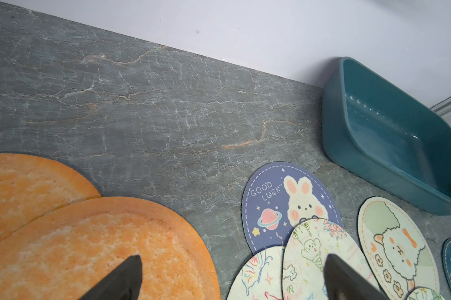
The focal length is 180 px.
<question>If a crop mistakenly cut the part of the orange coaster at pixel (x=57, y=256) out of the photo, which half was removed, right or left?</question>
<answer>left</answer>
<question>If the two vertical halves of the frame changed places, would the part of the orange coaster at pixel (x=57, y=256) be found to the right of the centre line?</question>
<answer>yes</answer>
